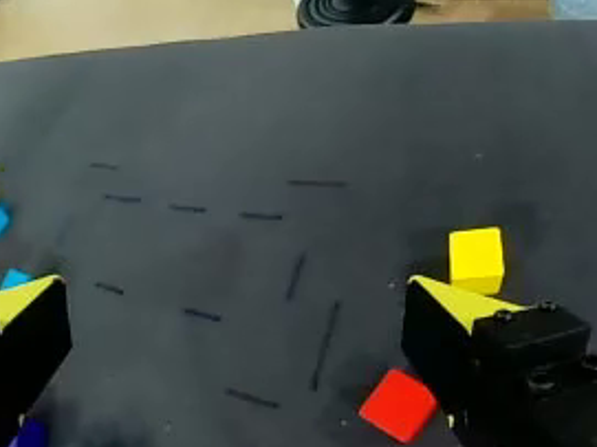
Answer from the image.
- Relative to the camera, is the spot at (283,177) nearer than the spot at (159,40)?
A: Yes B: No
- A
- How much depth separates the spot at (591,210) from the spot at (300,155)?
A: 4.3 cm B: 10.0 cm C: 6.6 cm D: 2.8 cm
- B
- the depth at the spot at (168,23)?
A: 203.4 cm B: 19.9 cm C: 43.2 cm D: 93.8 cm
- A
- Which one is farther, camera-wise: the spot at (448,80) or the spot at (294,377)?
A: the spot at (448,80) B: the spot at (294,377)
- A
